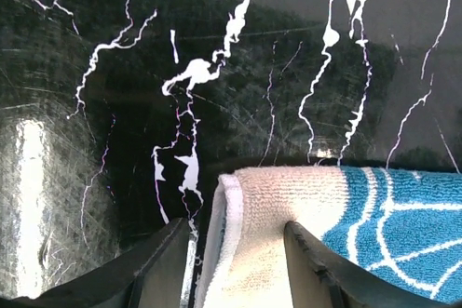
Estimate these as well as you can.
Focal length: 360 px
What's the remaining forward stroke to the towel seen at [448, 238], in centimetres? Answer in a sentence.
In the gripper's forward direction, the gap from the tips to the towel seen at [448, 238] measures 1.7cm.
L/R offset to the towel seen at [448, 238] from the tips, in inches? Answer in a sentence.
I need to move sideways to line up with the towel seen at [448, 238], and the move is 4.3in right.
